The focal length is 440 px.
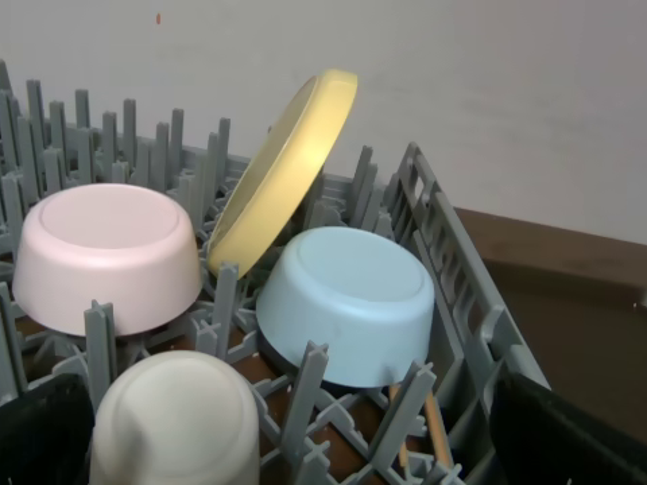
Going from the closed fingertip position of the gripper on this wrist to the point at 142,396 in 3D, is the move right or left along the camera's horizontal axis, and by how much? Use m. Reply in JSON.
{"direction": "left", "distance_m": 0.055}

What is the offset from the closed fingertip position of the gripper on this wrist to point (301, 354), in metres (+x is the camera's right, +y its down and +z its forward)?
(-0.004, 0.031, 0.156)

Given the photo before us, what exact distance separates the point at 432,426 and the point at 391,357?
6.2 centimetres

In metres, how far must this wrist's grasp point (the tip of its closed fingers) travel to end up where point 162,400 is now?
0.076

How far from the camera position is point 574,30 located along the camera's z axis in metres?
0.531

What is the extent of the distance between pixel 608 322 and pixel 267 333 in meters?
0.379

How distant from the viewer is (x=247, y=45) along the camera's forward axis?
20.92 inches

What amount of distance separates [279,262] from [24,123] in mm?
368

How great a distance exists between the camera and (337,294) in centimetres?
24.4

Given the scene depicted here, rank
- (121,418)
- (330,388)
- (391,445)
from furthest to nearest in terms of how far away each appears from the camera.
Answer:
(330,388) > (391,445) > (121,418)

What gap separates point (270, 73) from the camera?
1.799 ft

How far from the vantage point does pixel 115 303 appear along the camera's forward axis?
0.762 feet

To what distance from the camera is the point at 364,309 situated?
24.1 centimetres

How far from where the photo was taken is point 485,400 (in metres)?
0.249

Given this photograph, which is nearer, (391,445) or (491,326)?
(391,445)

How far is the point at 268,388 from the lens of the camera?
0.914 feet

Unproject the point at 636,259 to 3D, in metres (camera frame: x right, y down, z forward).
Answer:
(0.417, 0.023, 0.620)

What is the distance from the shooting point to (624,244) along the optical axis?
65.6cm

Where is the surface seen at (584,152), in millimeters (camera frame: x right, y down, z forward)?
(340, -117, 601)

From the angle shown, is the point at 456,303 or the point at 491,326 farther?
the point at 456,303

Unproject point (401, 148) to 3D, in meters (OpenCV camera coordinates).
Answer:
(0.102, -0.125, 0.597)

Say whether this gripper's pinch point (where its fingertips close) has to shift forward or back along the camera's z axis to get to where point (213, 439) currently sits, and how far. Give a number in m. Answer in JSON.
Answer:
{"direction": "forward", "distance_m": 0.048}

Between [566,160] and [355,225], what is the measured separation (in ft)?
1.084

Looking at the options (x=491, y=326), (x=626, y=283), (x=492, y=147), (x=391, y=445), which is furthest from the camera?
(x=492, y=147)

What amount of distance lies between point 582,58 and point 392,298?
1.542 ft

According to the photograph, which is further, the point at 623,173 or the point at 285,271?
the point at 623,173

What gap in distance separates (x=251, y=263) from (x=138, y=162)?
30.1cm
